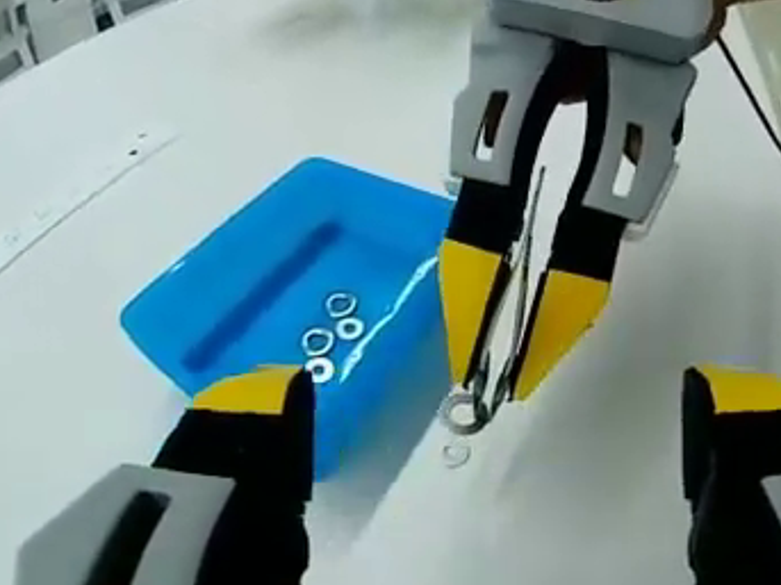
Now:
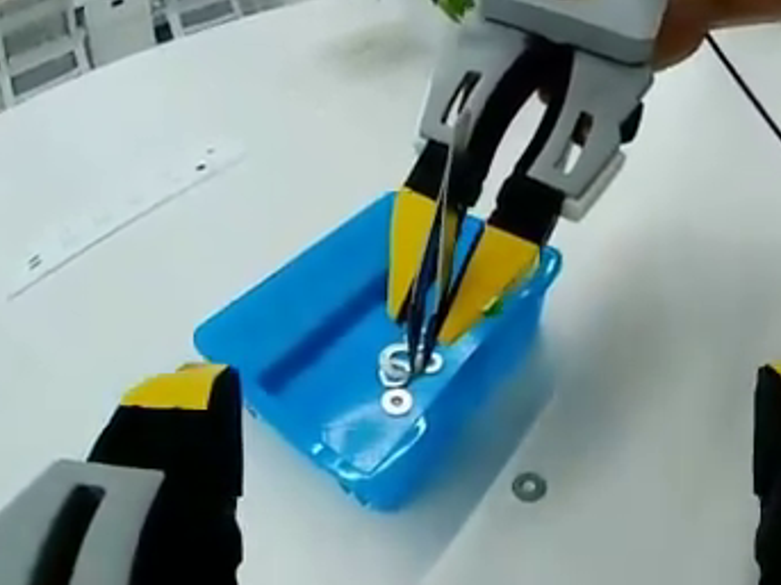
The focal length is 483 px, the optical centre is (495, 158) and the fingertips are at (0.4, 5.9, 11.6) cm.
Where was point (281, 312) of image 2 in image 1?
[205, 286]
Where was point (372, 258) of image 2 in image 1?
[295, 225]
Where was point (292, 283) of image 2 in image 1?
[213, 256]
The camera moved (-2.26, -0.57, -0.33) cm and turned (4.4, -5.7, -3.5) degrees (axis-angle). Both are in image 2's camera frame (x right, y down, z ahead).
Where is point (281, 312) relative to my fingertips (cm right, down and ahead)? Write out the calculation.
Match in image 1: (205, 286)
Lens distortion: too large to triangulate
Depth: about 23.5 cm
Right of the camera: about -11.7 cm
Down from the camera: about 8.5 cm
Offset = (right, down, depth) - fingertips = (-11.7, 8.5, 23.5) - (0.4, 5.9, 11.6) = (-12.1, 2.6, 11.9) cm
Between the fingers? no
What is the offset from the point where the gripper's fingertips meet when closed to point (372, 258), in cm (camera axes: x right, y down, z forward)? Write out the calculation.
Match in image 1: (295, 225)
Lens distortion: too large to triangulate
Depth: about 29.5 cm
Right of the camera: about -7.8 cm
Down from the camera: about 6.4 cm
Offset = (right, down, depth) - fingertips = (-7.8, 6.4, 29.5) - (0.4, 5.9, 11.6) = (-8.2, 0.5, 17.9) cm
Between the fingers? no
